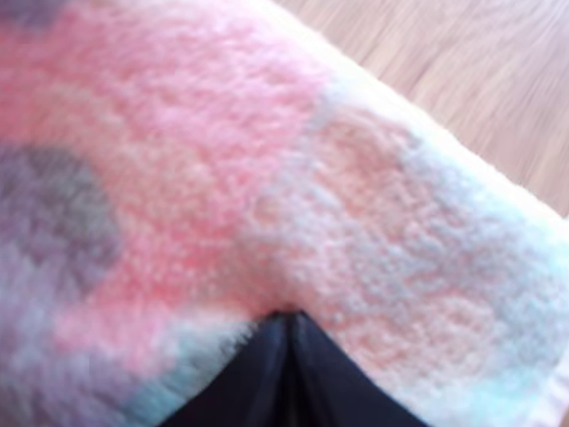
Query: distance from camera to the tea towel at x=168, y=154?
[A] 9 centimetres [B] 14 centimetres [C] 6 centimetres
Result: [B]
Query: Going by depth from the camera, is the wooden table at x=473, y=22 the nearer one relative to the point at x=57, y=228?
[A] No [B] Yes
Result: [A]
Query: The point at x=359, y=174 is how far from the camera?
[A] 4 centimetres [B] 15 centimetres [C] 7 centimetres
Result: [B]
